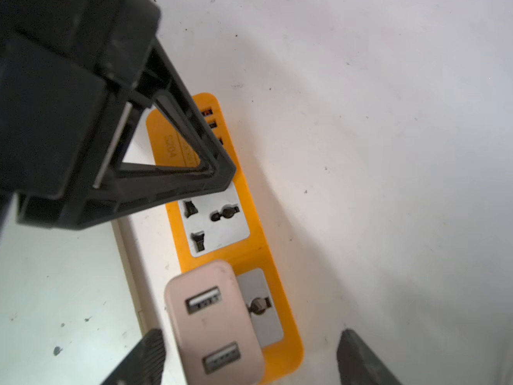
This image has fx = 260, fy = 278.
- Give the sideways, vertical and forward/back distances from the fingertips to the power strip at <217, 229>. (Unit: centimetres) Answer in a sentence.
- The move is 1.5 centimetres left, 1.1 centimetres up and 5.5 centimetres forward.
